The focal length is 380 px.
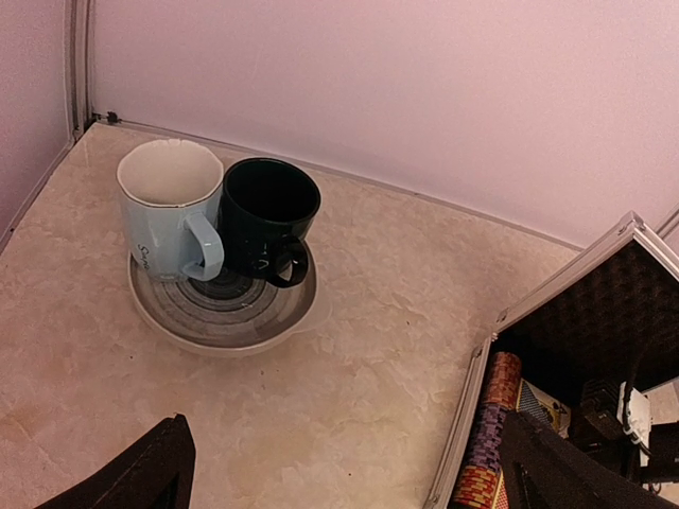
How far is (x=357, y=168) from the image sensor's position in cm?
55.2

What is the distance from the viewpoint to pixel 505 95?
451 mm

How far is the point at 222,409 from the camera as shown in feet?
0.915

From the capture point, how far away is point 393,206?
0.533 metres

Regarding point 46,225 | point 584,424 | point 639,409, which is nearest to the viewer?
point 639,409

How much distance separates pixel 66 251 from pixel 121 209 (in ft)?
0.417

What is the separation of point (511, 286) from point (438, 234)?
136mm

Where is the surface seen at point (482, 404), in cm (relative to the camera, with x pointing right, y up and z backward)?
(14.0, -14.7, -33.2)

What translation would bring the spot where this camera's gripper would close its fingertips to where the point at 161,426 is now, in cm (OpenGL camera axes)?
(-4.8, 0.6, 1.1)

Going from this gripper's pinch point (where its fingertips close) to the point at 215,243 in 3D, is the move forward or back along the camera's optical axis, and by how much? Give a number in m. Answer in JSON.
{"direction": "forward", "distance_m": 0.153}

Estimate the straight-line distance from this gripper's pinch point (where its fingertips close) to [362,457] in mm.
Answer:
234

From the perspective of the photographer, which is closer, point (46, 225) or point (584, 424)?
point (46, 225)

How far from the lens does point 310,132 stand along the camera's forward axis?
0.505 m

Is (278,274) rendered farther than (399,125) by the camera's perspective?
No

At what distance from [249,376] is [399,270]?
227 millimetres

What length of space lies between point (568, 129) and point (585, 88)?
0.244 ft

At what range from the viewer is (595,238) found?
0.667 m

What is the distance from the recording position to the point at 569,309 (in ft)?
1.058

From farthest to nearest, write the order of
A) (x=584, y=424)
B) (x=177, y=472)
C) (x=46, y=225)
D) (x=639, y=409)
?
(x=584, y=424) → (x=46, y=225) → (x=639, y=409) → (x=177, y=472)

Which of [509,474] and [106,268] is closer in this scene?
[509,474]

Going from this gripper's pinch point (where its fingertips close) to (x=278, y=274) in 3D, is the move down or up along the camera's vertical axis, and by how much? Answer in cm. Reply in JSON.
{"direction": "up", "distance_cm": 3.3}

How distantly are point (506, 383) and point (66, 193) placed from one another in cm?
52.6

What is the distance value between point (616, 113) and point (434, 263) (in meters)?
0.394

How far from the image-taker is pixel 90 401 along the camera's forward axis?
23.8 centimetres

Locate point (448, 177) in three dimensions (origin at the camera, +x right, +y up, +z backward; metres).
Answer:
(0.169, 0.122, -0.563)

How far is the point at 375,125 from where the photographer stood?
498 millimetres

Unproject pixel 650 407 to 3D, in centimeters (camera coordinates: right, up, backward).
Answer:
(27.1, -13.3, -22.9)
